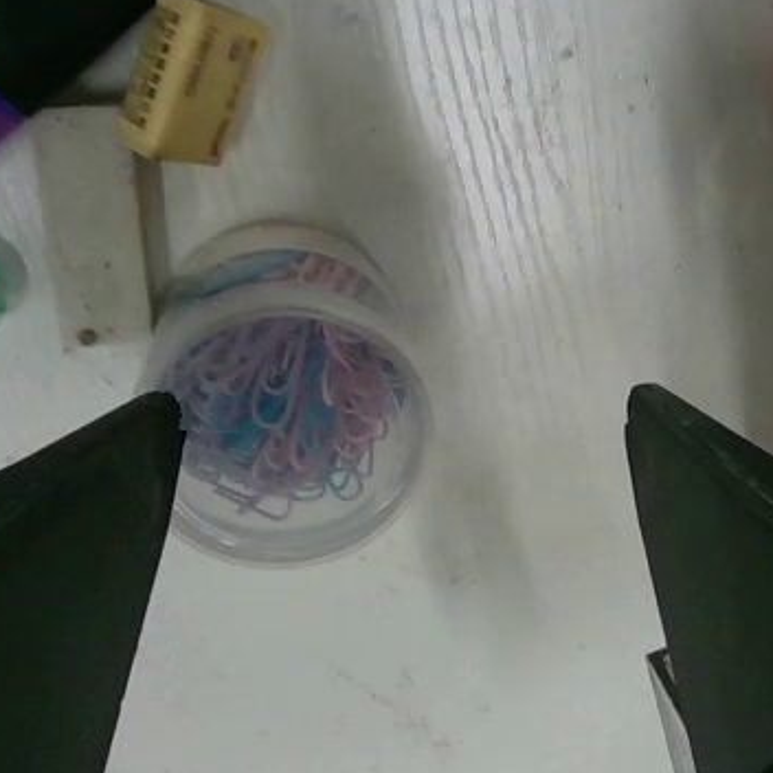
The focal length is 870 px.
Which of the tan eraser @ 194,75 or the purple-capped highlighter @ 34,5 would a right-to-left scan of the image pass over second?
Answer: the purple-capped highlighter
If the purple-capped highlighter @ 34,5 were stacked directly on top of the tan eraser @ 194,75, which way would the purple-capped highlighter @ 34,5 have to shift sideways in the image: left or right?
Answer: right
